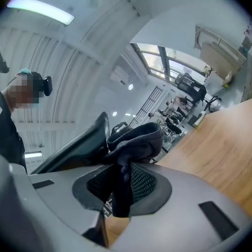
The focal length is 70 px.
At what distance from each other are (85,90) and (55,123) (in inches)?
47.66

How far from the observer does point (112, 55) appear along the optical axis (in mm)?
1268

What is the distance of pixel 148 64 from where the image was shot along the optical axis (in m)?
4.205

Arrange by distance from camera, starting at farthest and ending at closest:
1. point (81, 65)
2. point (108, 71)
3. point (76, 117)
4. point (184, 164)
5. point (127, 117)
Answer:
point (127, 117), point (76, 117), point (108, 71), point (81, 65), point (184, 164)

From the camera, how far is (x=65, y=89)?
4.201 ft

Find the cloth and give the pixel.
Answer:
(131, 143)

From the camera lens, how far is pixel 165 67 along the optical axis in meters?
3.272

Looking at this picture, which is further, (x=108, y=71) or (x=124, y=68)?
(x=124, y=68)

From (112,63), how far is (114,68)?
337.3cm

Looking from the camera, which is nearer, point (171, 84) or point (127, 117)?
point (171, 84)

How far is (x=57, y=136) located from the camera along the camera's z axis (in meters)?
1.866

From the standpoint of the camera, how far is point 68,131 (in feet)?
6.902

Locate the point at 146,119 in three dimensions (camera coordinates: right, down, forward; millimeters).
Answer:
(1905, -602, 6595)

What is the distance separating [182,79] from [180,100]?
360.7 centimetres

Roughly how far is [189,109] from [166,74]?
2763mm

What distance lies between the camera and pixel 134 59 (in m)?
3.885

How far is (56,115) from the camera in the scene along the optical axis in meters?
1.483

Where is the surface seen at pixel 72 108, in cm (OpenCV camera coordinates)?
(-146.4, -46.1, 173.7)
